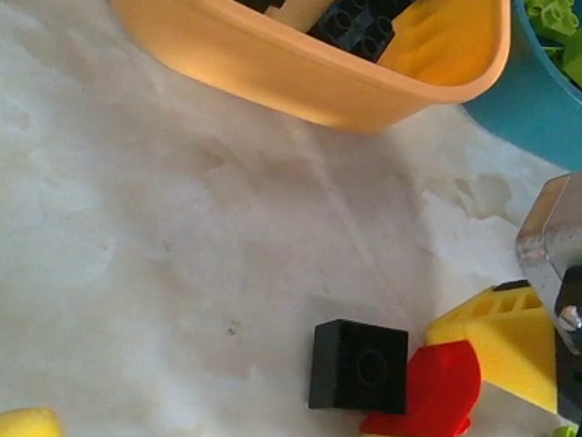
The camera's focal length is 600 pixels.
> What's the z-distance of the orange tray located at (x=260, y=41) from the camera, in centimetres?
Roughly 19.6 cm.
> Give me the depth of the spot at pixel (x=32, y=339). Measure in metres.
Roughly 0.195 m.
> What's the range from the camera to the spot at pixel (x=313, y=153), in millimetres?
Roughly 262 mm.
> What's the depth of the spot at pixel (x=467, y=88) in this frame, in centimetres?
Roughly 22.1 cm.
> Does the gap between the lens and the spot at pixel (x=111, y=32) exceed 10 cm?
Yes.
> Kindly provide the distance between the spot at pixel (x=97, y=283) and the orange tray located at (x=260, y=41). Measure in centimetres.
Roughly 9.7 cm.
